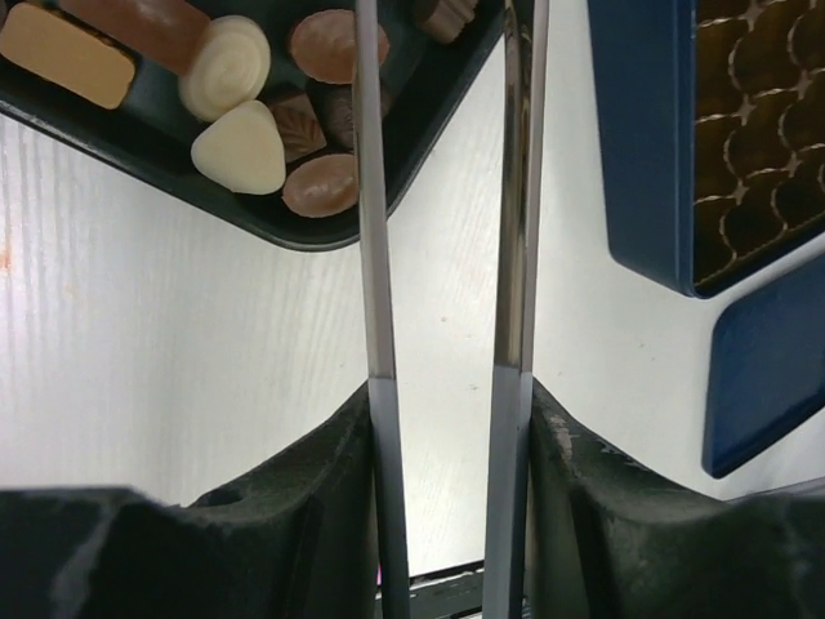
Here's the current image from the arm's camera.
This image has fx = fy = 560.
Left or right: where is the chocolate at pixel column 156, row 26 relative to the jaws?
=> To reach the chocolate at pixel column 156, row 26, the hand has to go left.
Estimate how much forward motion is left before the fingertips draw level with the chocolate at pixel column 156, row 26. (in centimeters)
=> The axial distance from the jaws to the chocolate at pixel column 156, row 26 is 9.7 cm.
